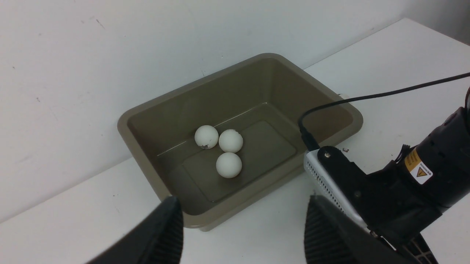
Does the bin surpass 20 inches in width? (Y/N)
N
